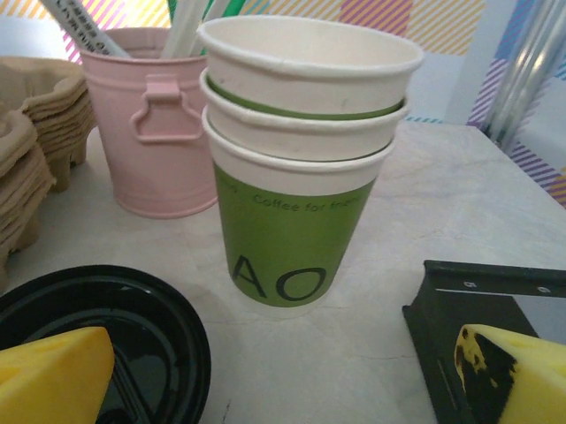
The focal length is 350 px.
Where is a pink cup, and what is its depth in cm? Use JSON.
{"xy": [148, 101], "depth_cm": 20.9}
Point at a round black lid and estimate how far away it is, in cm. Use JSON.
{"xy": [160, 383], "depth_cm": 14.5}
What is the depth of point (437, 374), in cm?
16.6
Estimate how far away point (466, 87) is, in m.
0.485
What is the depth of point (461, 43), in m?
0.452
